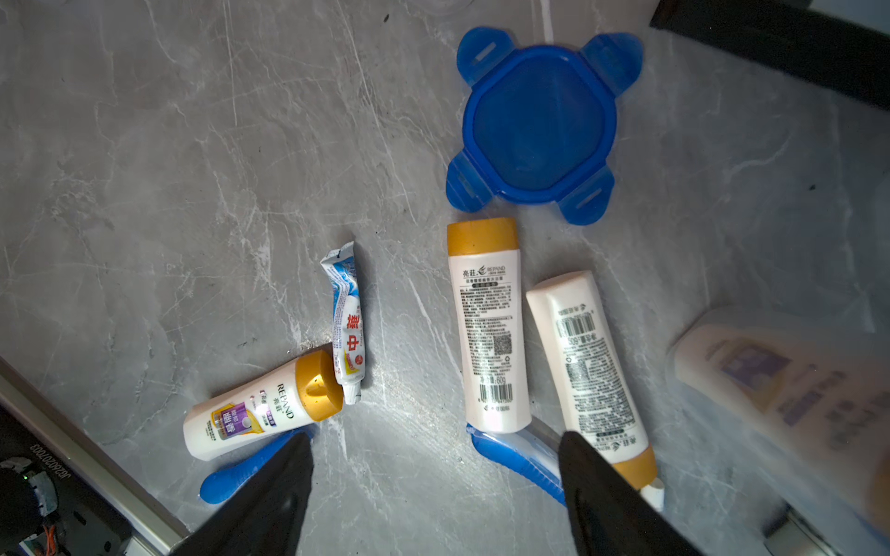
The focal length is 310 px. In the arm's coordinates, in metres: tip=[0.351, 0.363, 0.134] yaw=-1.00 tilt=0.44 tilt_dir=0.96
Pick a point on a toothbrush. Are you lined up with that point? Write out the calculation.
Toothbrush: at (520, 462)
Where the gripper would land: (464, 352)
Gap right in the picture ≈ 0.035 m
Gap up in the picture ≈ -0.066 m
Picture right, in the arm's axes = (cos(yaw), sin(yaw)) = (cos(-1.00), sin(-1.00)) = (0.540, -0.841)
Picture up, in the arm's axes = (-sin(yaw), cos(yaw)) = (0.841, 0.540)
Move = gap right * picture right + gap up * picture up = 0.035 * (0.540, -0.841) + (-0.066) * (0.841, 0.540) = (-0.037, -0.065) m
Target = tip + move = (0.351, 0.363) + (-0.037, -0.065) = (0.314, 0.298) m
Distance to move = sqrt((-0.037)^2 + (-0.065)^2) = 0.075 m
Lined up (within 0.02 m)? 0.075 >= 0.02, so no
